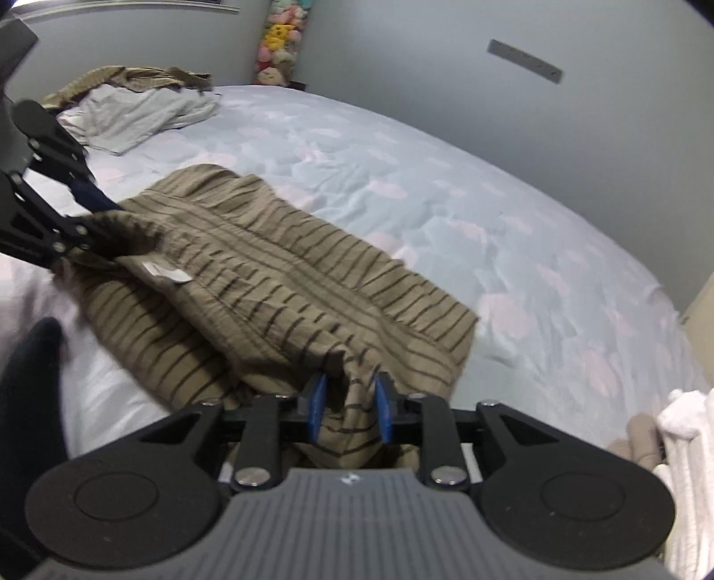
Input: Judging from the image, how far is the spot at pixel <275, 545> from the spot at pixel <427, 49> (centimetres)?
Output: About 183.6 centimeters.
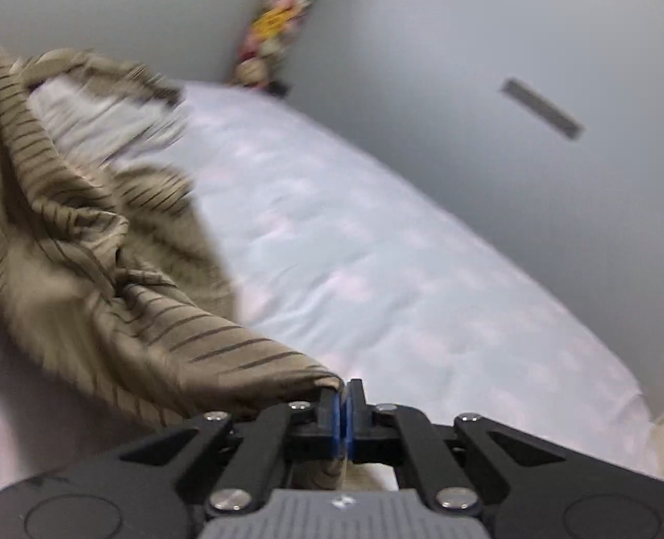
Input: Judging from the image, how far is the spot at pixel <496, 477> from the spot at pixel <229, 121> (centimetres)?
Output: About 83.6 centimeters.
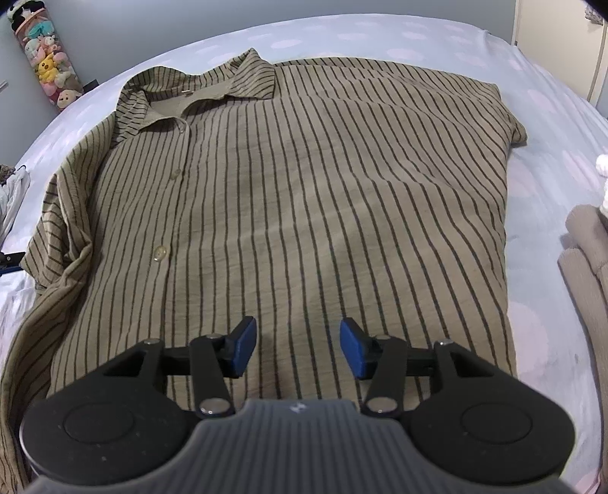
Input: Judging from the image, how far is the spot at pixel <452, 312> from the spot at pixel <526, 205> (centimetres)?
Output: About 14.2 centimeters.
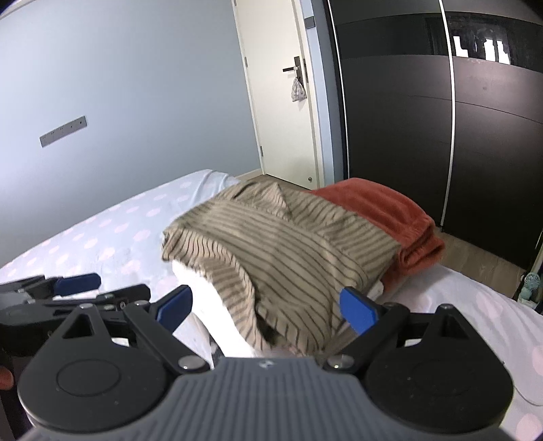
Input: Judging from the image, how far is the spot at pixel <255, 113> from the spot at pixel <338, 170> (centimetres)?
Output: About 89.8 centimeters.
